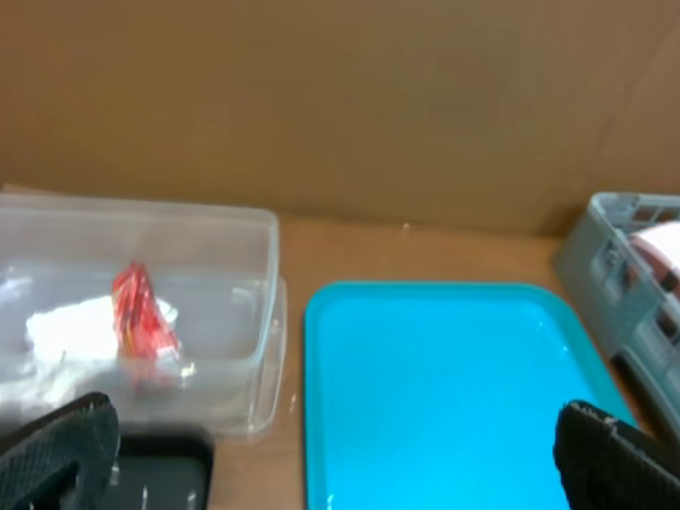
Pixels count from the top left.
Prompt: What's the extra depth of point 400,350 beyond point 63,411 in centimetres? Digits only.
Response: 39.4

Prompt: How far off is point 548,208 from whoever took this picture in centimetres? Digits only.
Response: 61.7

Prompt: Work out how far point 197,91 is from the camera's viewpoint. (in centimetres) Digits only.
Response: 52.0

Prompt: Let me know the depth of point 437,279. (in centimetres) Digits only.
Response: 56.1

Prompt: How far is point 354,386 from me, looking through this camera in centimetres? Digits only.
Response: 43.9

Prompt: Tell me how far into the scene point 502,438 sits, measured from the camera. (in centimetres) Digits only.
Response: 41.4

